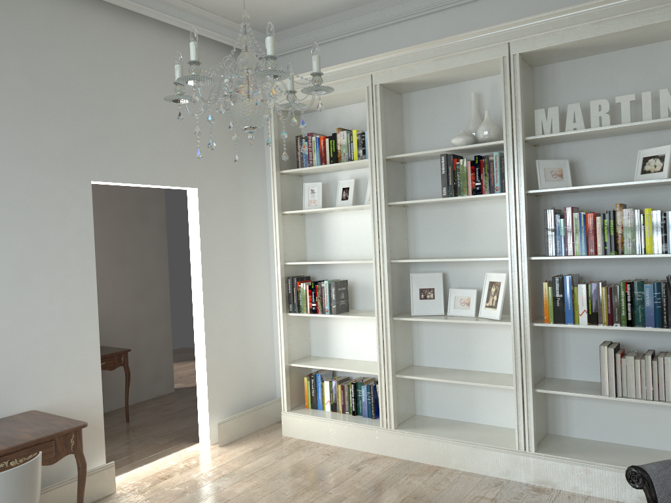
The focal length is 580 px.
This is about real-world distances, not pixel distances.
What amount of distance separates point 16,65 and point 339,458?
3.26 meters

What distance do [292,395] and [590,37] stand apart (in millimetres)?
3323

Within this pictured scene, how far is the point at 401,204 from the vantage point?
163 inches

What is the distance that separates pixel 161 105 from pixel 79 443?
2.40 m

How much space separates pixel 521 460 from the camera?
359 centimetres

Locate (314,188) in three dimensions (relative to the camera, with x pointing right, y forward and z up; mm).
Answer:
(-167, 4693, 505)

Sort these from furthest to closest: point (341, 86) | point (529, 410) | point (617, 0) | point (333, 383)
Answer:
1. point (333, 383)
2. point (341, 86)
3. point (529, 410)
4. point (617, 0)

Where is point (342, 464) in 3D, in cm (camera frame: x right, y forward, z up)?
(5, 401, -147)

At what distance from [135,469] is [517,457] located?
2597 mm

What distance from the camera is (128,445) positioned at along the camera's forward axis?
4616 mm

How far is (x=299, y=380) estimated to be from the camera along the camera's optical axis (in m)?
4.82

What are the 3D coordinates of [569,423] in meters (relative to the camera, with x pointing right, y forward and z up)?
(1.52, 3.79, -1.12)

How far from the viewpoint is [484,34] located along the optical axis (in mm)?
3595

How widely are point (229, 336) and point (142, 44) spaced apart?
2.30 m

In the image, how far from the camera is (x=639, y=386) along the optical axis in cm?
328

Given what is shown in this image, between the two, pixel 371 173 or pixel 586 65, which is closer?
pixel 586 65

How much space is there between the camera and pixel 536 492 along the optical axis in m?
3.44

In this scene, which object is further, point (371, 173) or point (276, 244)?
point (276, 244)

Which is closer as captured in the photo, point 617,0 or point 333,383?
point 617,0

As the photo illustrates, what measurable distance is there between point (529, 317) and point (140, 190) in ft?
13.6

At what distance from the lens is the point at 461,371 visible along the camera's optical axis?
4.13 m

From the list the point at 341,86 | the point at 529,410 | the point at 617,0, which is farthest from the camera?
the point at 341,86

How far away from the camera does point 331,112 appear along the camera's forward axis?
4752 mm
